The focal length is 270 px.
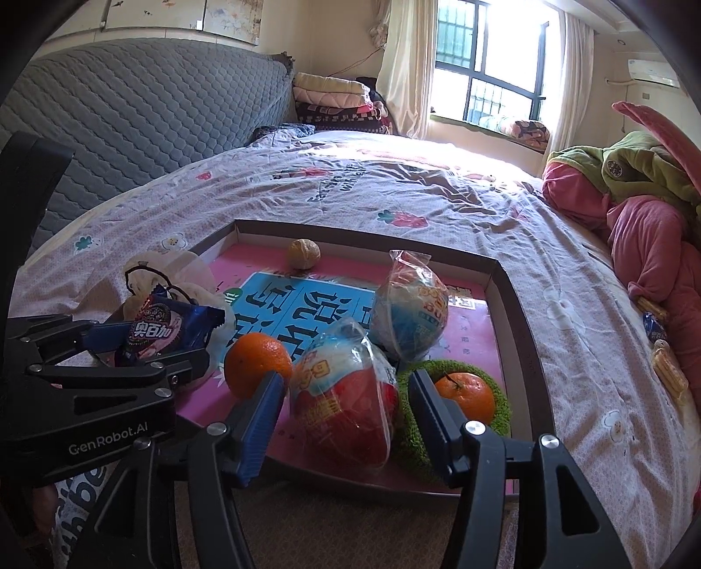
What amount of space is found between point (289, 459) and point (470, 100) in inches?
145.03

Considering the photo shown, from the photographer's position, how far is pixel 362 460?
9.0 centimetres

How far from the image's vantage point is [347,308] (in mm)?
219

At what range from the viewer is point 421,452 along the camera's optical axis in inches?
4.21

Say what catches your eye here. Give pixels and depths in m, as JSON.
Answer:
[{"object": "green nest", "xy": [500, 417], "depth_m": 0.119}, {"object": "blue cookie packet", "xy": [162, 335], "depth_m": 0.132}, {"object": "wrapped King Egg toy", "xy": [346, 394], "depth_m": 0.100}, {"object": "shallow box tray", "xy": [509, 310], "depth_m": 0.200}, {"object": "walnut", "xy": [303, 253], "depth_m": 0.244}]

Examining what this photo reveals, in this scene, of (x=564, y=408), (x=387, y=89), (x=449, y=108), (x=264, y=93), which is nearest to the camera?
(x=564, y=408)

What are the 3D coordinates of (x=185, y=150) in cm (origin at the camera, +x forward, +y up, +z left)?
(70.4, 55.0, 57.3)

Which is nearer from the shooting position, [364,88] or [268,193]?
[268,193]

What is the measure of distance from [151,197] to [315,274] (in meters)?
0.473

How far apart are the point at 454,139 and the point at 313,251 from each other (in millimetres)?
2702

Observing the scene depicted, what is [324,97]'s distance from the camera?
138.0 cm

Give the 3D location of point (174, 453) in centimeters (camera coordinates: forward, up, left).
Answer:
(6.1, -4.6, 5.4)

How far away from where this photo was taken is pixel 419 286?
0.163 meters

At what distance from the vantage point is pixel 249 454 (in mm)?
67

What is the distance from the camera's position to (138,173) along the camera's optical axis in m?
0.543

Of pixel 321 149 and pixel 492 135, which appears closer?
pixel 321 149

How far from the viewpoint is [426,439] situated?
3.25 inches

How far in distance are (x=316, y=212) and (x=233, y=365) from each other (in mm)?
302
